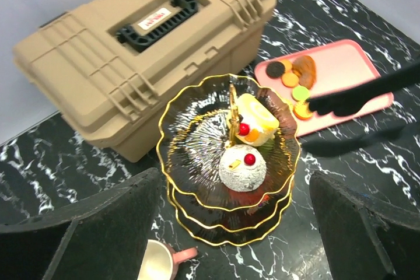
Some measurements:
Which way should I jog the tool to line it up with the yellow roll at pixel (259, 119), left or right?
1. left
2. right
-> 2
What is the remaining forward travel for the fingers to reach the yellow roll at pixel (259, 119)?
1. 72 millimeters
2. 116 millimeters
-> 2
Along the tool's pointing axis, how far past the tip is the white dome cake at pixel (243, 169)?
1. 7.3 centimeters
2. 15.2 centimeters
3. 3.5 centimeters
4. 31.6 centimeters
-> 1
